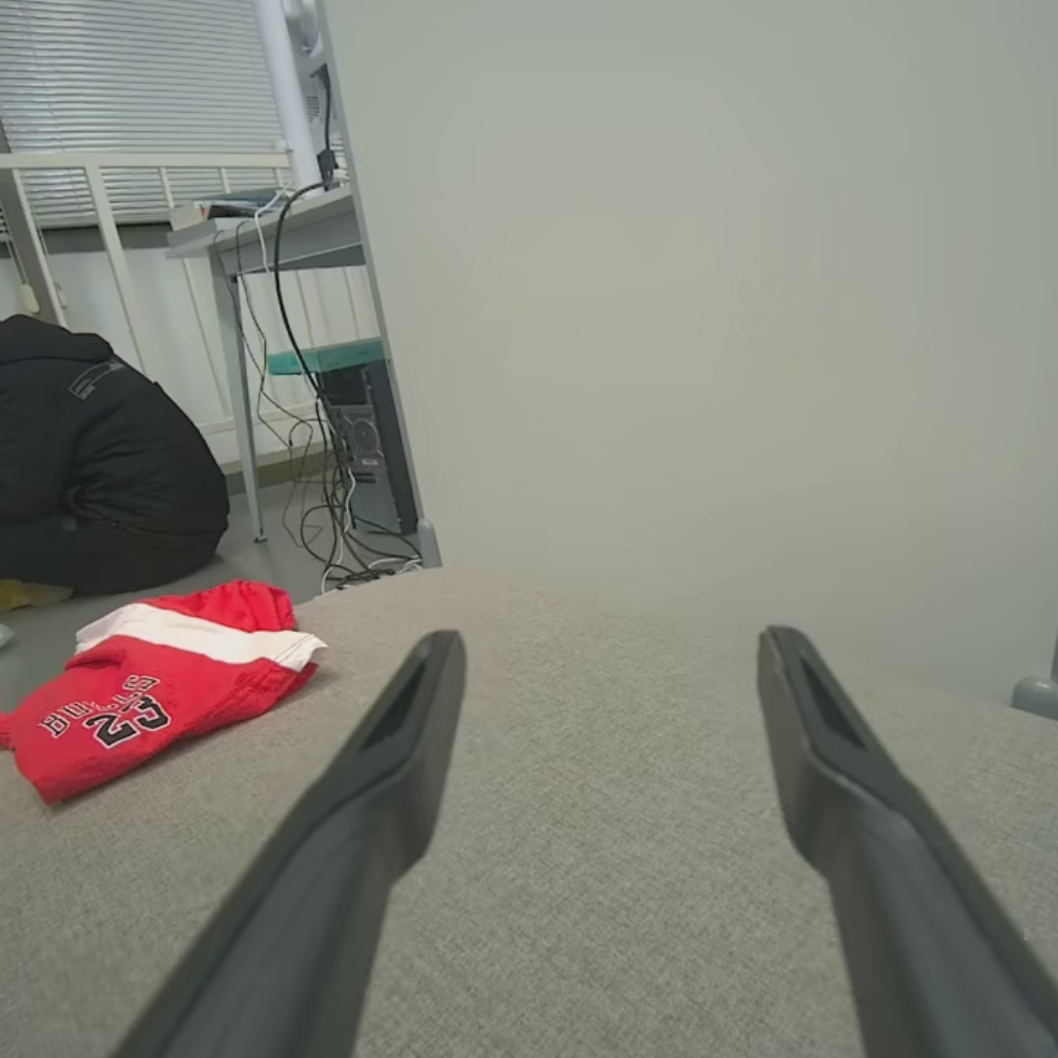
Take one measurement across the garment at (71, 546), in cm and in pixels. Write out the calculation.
True span ≈ 17.5 cm
Edges: (67, 587), (75, 517)
Apparent span = √((75 − 67)² + (587 − 517)²) = 70 px
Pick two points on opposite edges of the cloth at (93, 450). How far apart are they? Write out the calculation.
True span ≈ 40.4 cm
Edges: (79, 516), (114, 354)
Apparent span = √((114 − 79)² + (516 − 354)²) = 166 px
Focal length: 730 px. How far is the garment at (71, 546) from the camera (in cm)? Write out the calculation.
Distance = focal length × true span ÷ apparent span = 730 × 17.5 ÷ 70 = 182.5 cm
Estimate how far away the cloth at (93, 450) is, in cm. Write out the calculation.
Distance = focal length × true span ÷ apparent span = 730 × 40.4 ÷ 166 = 177.7 cm
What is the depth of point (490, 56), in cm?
79.1
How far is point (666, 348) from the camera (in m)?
0.759
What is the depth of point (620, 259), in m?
0.762
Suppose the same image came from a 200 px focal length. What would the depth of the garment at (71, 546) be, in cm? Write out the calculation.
Distance = focal length × true span ÷ apparent span = 200 × 17.5 ÷ 70 = 50.0 cm
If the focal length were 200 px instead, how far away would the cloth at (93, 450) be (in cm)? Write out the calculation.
Distance = focal length × true span ÷ apparent span = 200 × 40.4 ÷ 166 = 48.7 cm
